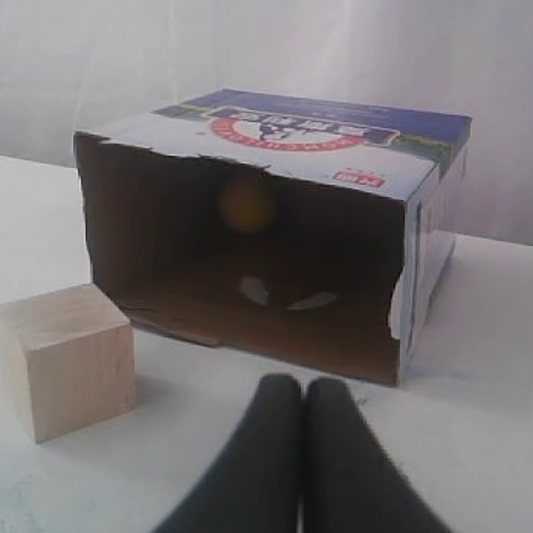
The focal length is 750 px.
> Would a 40 millimeters slot accommodate the cube at 66,341 widthwise? True or false?
False
> How distant is the tennis ball at 246,203 from the cube at 66,341?
About 278 millimeters
> What is the distance between the camera and the cube at 66,341?
About 414 millimeters
> Distance of the tennis ball from the lens?
About 666 millimeters
